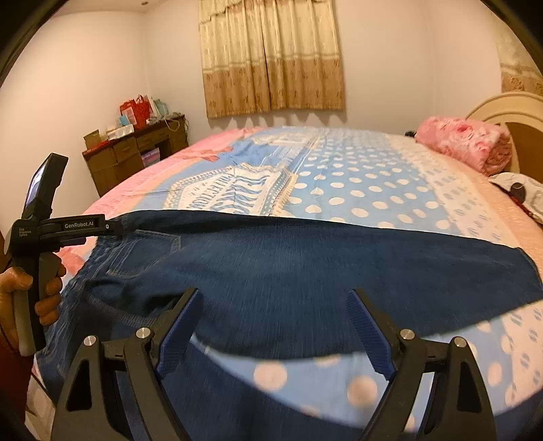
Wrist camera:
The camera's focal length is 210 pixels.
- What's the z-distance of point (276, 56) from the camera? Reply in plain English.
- The range from the camera to point (276, 56) is 58.0 inches.
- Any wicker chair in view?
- No
